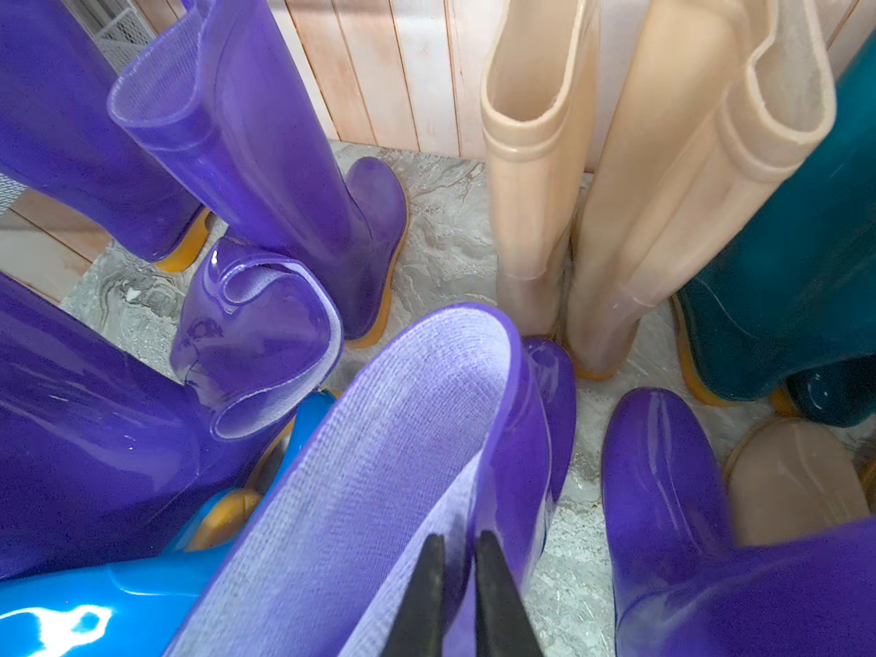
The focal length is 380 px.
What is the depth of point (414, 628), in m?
0.061
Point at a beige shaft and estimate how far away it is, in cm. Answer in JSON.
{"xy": [726, 103], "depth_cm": 14.4}
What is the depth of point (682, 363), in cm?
36.2
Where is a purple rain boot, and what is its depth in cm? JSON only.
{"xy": [210, 101], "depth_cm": 18.8}
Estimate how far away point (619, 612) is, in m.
0.248
